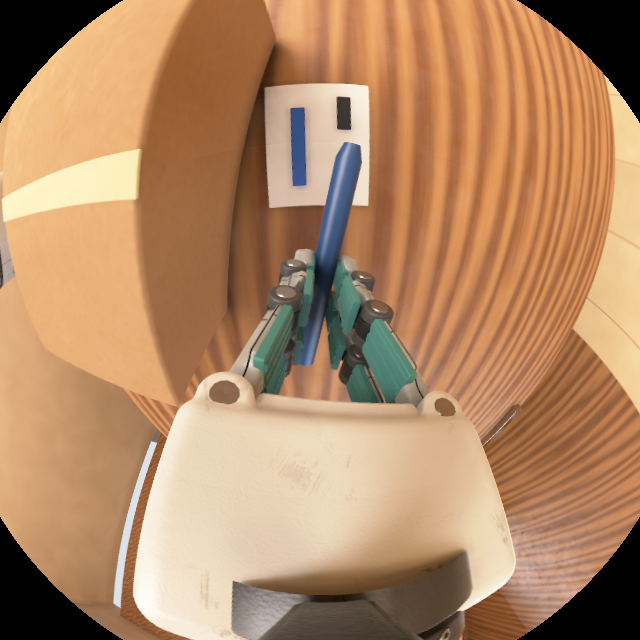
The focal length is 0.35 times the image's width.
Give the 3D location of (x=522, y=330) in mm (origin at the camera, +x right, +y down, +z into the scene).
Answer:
(463, 24, 372)

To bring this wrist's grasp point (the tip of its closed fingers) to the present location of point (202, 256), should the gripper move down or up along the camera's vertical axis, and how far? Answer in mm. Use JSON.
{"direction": "up", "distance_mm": 45}

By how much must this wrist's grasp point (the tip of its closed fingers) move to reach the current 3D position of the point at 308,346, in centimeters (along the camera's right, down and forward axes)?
(-1.0, 3.7, 3.1)

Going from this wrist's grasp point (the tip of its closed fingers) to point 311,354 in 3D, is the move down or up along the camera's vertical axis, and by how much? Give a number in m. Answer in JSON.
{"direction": "down", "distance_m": 0.044}

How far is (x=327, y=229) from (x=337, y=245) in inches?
0.47

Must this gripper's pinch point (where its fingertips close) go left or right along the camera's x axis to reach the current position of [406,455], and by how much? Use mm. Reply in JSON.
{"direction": "right", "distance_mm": 19}

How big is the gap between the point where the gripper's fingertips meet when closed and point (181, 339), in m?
0.132

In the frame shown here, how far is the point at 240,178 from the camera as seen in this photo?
0.734ft

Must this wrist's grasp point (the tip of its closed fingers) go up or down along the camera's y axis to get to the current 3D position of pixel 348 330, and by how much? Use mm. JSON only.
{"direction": "down", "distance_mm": 21}

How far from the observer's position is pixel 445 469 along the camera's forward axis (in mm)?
39

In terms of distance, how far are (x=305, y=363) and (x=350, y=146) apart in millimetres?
164

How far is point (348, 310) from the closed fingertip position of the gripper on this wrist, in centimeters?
4.3

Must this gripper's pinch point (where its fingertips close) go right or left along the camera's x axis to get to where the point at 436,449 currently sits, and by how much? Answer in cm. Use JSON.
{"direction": "right", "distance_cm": 2.8}

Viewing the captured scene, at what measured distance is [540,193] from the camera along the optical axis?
0.207 m

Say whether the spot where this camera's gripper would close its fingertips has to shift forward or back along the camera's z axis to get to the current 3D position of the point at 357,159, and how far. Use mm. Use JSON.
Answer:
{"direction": "back", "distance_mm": 45}

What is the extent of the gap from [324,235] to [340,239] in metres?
0.010

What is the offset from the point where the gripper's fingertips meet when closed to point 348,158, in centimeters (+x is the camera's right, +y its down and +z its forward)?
(1.5, -7.3, -4.7)

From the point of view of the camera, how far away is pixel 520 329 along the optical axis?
37.0cm

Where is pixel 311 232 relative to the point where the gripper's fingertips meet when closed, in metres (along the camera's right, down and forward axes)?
(-0.011, -0.093, 0.120)

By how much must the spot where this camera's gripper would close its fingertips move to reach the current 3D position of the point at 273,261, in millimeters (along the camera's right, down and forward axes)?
(-62, -61, 140)
